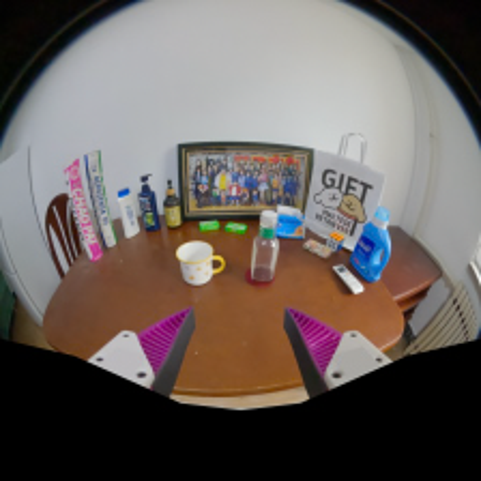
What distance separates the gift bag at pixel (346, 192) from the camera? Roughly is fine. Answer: 61 centimeters
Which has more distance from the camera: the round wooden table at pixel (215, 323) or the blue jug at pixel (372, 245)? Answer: the blue jug
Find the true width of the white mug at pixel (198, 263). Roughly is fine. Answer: 12 centimeters
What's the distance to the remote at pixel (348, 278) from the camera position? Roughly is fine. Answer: 51 centimeters
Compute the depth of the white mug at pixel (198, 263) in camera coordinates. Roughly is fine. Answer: 46 centimeters
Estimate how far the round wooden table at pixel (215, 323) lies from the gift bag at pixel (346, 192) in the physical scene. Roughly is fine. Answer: 62 centimeters
